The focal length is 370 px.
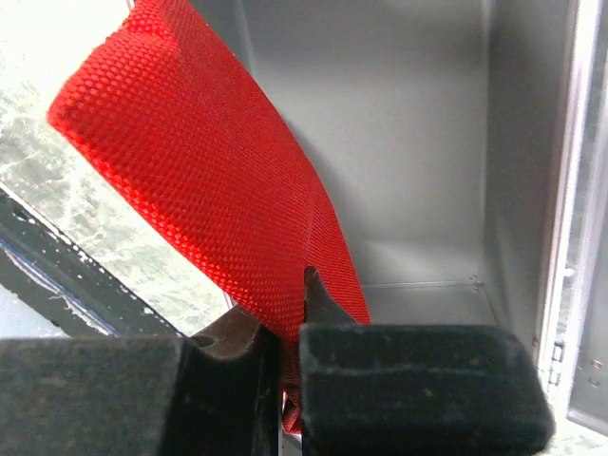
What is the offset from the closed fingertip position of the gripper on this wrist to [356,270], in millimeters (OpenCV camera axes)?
(40, 20, 155)

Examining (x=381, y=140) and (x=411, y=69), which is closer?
(x=411, y=69)

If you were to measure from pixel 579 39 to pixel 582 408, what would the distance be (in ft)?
0.598

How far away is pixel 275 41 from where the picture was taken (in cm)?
23.9

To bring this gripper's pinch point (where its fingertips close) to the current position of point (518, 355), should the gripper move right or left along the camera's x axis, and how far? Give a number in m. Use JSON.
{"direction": "right", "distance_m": 0.022}

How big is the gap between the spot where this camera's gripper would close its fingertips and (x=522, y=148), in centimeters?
12.1

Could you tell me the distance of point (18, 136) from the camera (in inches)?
12.26

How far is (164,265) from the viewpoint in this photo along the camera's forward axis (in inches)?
13.63

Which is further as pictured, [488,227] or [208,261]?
[488,227]

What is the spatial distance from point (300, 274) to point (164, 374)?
0.253 feet

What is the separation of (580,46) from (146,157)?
135mm

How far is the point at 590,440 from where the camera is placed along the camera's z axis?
1.112 ft

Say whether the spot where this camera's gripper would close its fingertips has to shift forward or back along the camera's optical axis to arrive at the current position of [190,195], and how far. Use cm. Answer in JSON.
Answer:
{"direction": "back", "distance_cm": 7.6}

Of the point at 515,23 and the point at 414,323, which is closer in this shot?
the point at 515,23

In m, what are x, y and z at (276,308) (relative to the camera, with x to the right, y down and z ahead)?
(-0.008, 0.019, 0.087)

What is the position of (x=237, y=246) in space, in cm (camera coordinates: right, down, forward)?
(-1.6, 0.5, 8.3)

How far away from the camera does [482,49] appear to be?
22.3 cm

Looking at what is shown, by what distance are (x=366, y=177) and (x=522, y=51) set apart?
0.125 metres

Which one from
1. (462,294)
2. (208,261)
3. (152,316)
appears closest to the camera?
(208,261)

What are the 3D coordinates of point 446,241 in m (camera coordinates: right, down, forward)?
(0.102, 0.012, 0.281)

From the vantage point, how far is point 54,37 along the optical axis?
26.8 cm

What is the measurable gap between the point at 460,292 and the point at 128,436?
29.1 cm

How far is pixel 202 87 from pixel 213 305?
0.974ft

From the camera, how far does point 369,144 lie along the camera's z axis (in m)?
0.260

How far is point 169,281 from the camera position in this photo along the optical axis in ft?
1.164

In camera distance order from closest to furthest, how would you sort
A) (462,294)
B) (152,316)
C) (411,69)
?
(411,69) → (462,294) → (152,316)

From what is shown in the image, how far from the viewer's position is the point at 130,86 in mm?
67
